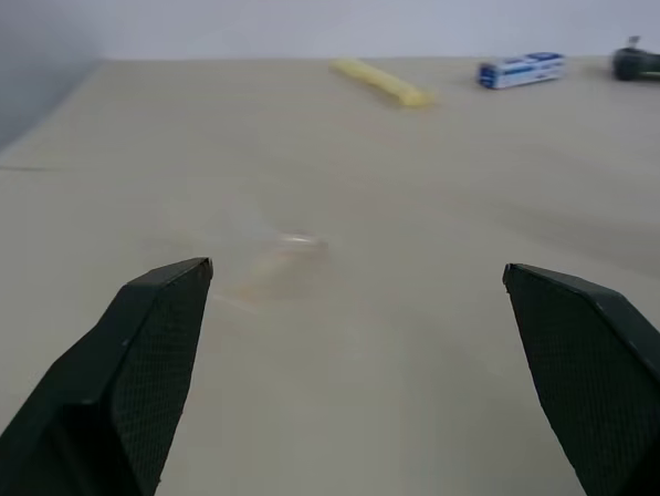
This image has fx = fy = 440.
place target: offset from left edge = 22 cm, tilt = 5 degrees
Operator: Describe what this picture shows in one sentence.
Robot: A pair of dark gripper fingers is held open over a pale surface, with a few small objects lying near the far edge.
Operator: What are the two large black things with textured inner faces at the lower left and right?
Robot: They are the two fingers of a gripper.
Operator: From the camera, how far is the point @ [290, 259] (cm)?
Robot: 26.2
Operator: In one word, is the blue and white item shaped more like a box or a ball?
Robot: Box
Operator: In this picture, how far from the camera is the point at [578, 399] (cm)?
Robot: 7.4
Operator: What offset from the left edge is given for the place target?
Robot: 22 cm
